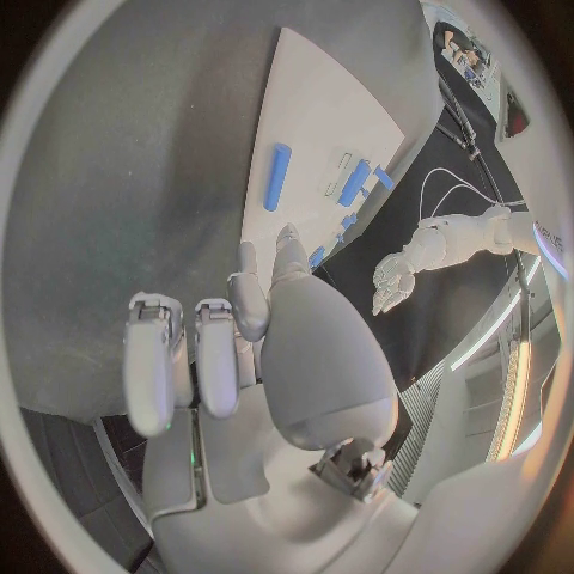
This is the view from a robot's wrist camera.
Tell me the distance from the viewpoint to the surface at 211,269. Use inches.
~6.9 in

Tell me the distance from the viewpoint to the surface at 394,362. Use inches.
~39.2 in

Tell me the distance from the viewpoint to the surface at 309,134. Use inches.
~4.9 in

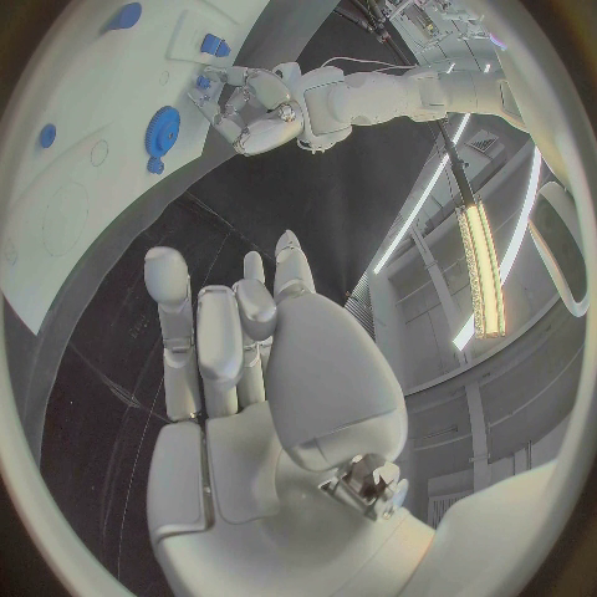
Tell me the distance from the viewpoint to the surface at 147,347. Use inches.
~20.6 in

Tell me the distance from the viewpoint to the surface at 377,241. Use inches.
~43.7 in

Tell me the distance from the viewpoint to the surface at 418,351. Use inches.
~81.2 in

